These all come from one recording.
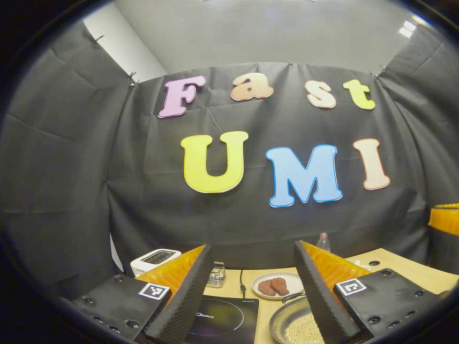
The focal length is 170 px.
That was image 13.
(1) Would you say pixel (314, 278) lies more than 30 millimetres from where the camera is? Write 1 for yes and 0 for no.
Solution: 1
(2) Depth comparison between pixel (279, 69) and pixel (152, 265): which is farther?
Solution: Pixel (279, 69).
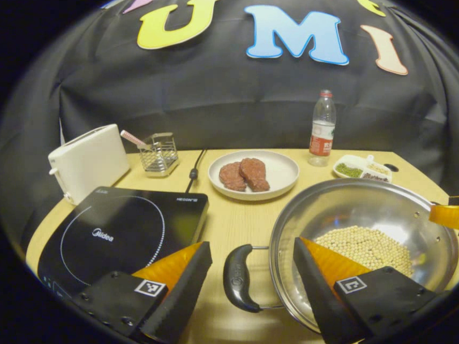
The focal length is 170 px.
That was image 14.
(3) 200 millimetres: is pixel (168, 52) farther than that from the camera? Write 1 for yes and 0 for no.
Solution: 1
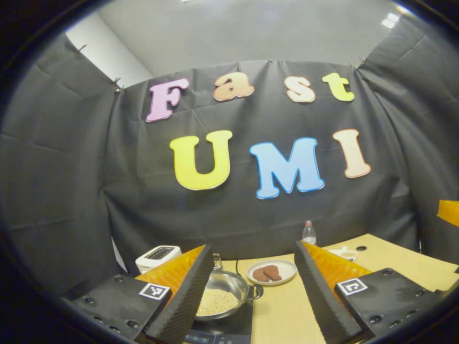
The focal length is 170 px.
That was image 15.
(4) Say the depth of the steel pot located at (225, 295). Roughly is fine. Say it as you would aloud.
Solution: Four hundred thirty-seven millimetres.
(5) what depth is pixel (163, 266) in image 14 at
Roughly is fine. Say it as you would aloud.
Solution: Ninety-nine millimetres.
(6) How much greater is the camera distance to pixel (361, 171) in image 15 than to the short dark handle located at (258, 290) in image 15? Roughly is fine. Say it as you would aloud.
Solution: Two hundred eighty-one millimetres.
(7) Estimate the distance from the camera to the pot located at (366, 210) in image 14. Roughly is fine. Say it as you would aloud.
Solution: Two hundred eighteen millimetres.
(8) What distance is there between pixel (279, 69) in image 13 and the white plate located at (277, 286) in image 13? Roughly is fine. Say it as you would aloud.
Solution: One thousand four hundred thirty-three millimetres.
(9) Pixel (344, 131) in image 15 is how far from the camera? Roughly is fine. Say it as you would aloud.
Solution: Eight hundred fifty-six millimetres.
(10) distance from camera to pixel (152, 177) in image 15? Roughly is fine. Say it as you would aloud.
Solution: Nine hundred thirty-one millimetres.
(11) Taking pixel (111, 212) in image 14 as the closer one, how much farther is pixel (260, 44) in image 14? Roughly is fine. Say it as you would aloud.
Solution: One hundred sixty-one millimetres.
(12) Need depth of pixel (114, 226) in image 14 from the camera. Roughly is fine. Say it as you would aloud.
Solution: Two hundred sixteen millimetres.
